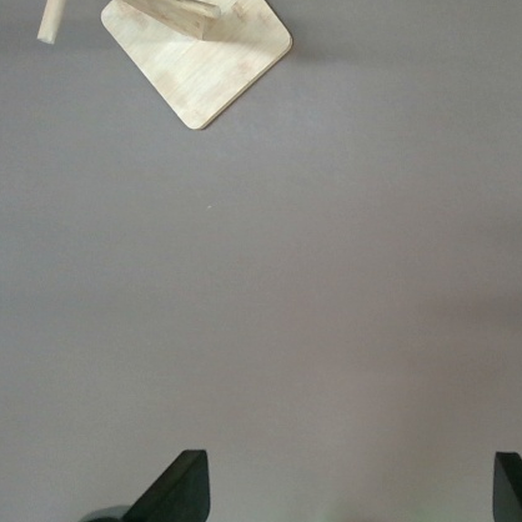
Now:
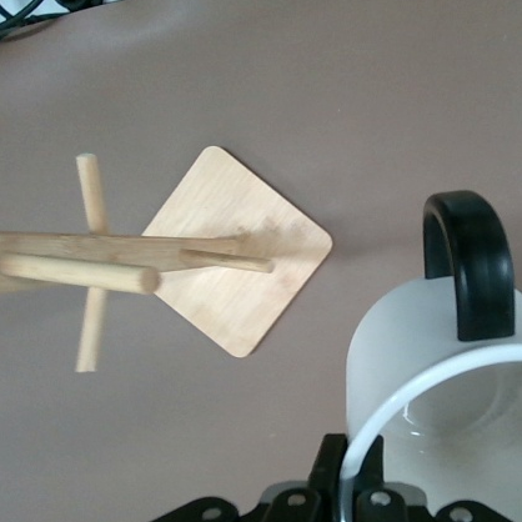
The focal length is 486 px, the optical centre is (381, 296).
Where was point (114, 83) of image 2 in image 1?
out of view
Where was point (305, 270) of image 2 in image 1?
[262, 61]
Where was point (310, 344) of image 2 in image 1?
[255, 132]
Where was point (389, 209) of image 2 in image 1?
[347, 23]
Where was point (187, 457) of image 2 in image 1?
[133, 209]
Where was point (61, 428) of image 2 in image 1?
[26, 159]
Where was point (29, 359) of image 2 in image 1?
[3, 86]
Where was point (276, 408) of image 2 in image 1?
[216, 183]
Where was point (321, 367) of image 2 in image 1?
[261, 155]
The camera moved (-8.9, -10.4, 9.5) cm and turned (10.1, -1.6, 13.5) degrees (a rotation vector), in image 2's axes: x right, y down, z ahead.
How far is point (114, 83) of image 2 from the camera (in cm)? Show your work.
In image 1: out of view, so can't triangulate
Estimated depth ≈ 48.7 cm
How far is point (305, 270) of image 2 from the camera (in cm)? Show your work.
In image 1: (262, 61)
Lens distortion: small
With the camera's turn undone = (262, 61) rotated by (-10.1, 1.6, -13.5) degrees = (244, 189)
Parallax in y = 189 − 270 = -81 px
Pixels from centre = 189 − 296 = -107 px
Depth = (focal length × move down − pixels from centre × move ahead) ÷ parallax = (486 × (-10.4) − (-107) × 9.5) ÷ (-81) = (-5054.4 − (-1016.5)) ÷ (-81) = -4037.9 ÷ (-81) = 49.9 cm
